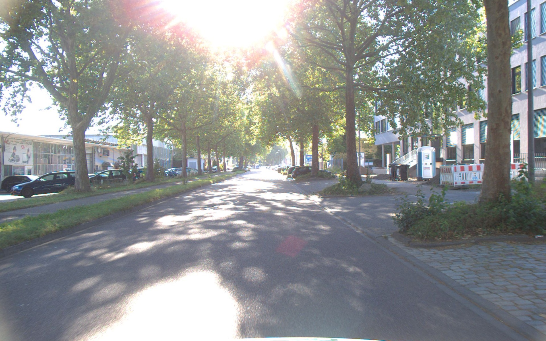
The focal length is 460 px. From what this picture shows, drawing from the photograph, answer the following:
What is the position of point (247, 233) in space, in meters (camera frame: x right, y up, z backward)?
(-0.70, -1.44, -10.57)

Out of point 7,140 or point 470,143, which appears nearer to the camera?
point 470,143

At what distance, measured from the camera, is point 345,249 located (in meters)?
8.62

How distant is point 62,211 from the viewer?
1393 centimetres

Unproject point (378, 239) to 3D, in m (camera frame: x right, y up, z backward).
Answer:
(2.19, -1.49, -10.01)

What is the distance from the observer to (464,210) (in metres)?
9.31

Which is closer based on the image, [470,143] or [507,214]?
[507,214]

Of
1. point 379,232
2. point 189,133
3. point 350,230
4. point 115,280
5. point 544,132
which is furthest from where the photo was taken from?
point 189,133

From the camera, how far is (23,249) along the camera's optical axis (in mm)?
9474

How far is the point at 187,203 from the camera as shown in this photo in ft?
65.4

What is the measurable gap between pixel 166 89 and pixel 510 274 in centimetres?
2756

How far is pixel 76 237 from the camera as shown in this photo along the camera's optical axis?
10.9m

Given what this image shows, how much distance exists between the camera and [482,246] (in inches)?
322

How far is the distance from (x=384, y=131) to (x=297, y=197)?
47.7 metres

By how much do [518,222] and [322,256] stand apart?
403cm

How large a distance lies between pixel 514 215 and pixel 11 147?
4671 cm

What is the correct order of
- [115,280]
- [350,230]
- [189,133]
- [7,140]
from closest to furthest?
[115,280], [350,230], [7,140], [189,133]

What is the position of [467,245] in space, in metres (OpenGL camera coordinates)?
(3.42, -1.34, -8.28)

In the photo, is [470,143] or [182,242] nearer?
[182,242]

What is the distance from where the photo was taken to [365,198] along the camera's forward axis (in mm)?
21150

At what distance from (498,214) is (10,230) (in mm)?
10168

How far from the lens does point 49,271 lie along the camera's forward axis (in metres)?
7.10

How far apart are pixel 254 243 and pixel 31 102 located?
1418 centimetres
